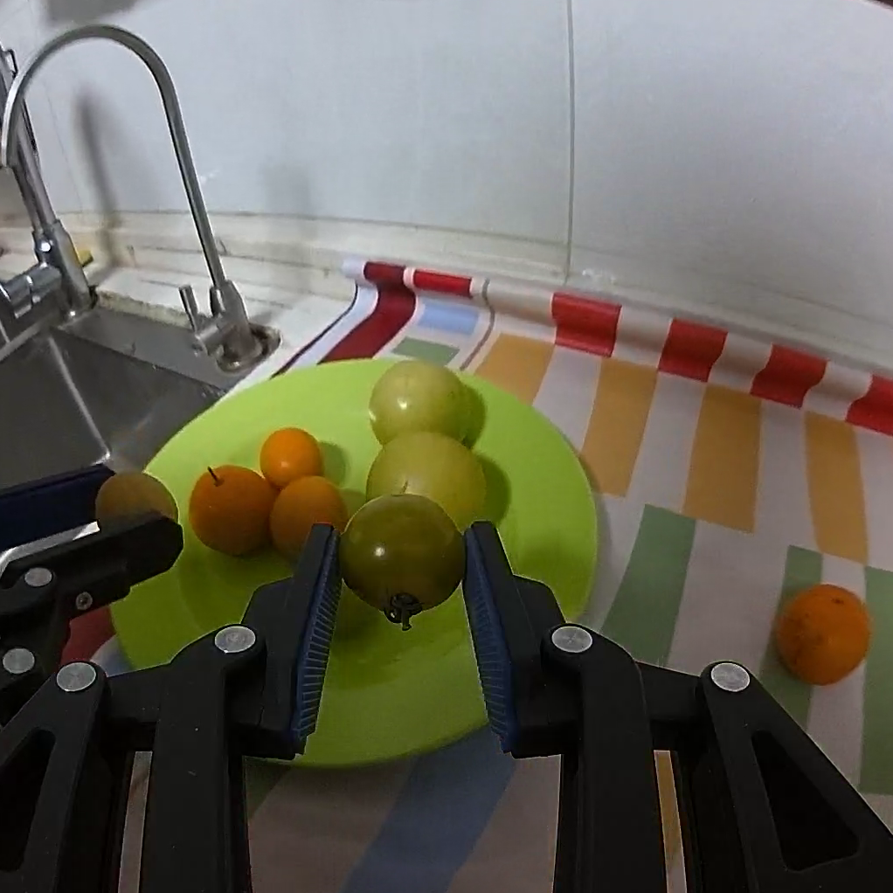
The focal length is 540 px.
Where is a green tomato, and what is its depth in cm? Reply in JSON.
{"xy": [400, 550], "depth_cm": 10.9}
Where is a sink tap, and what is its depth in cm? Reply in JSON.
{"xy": [225, 333], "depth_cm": 37.0}
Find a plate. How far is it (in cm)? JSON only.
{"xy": [400, 692], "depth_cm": 16.9}
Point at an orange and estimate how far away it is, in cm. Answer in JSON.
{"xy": [230, 499], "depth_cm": 21.7}
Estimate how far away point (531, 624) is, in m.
0.08
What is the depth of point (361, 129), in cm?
33.8
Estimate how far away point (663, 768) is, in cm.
13.3
